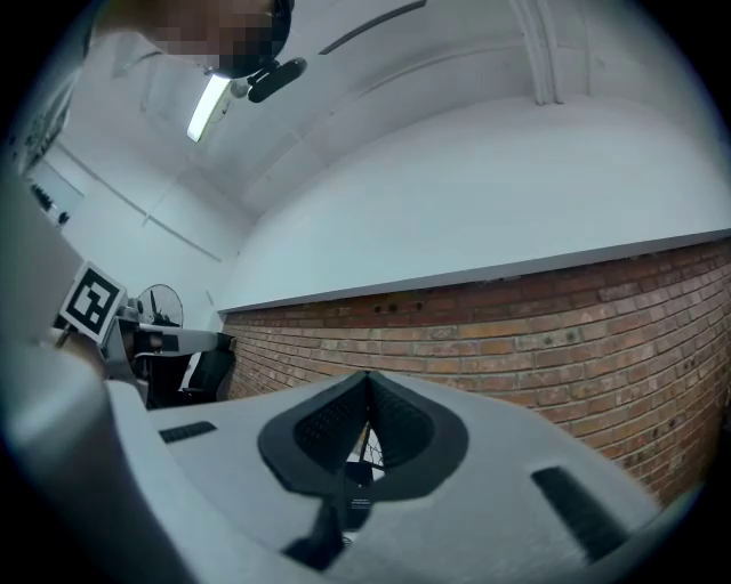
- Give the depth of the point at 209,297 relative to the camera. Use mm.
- 1940mm
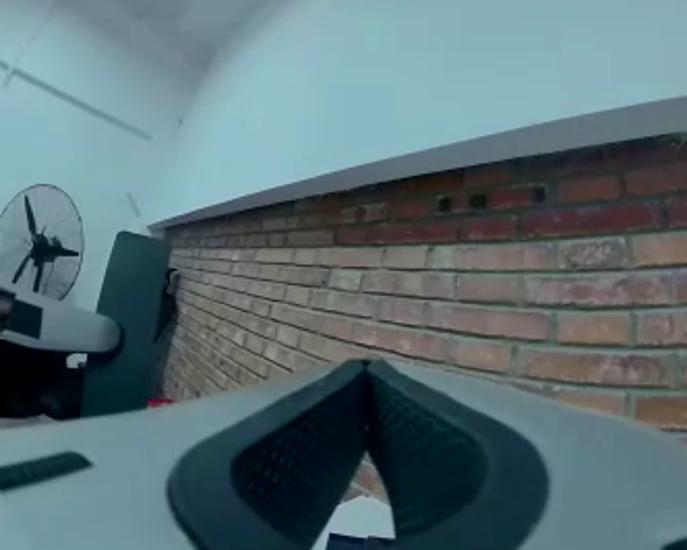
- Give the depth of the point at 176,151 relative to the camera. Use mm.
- 2141mm
